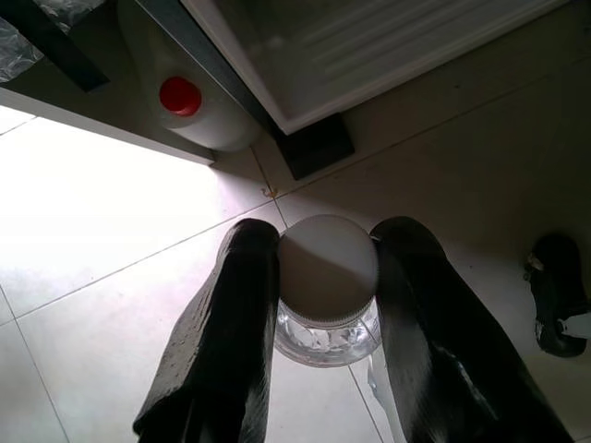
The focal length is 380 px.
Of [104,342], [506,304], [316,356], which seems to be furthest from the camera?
[104,342]

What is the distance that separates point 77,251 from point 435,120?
694 mm

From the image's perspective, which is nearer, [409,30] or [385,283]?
[385,283]

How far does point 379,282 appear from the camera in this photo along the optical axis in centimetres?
8.8

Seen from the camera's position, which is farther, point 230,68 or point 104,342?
point 104,342

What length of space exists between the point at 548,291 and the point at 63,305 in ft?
2.829

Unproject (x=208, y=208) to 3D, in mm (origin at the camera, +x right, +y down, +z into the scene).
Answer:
(-163, -24, 680)

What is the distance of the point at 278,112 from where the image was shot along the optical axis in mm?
463

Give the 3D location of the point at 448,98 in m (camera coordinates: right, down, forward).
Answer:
(0.242, -0.199, 0.603)

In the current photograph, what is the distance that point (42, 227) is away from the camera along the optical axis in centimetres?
72.6

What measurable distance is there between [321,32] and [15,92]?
38.8 cm

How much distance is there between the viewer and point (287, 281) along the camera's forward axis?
89 mm

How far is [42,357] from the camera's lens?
0.740 meters

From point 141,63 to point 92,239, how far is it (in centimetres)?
43.6

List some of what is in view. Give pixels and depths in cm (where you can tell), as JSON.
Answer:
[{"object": "white-lidded clear jar", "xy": [327, 276]}, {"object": "fridge", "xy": [369, 47], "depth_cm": 51.9}, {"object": "red cap", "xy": [181, 95], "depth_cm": 41.6}, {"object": "tiled floor", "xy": [111, 232], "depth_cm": 70.8}]

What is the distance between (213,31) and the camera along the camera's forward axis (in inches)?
9.49

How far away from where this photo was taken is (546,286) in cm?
58.4

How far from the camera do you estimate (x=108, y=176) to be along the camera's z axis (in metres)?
0.703
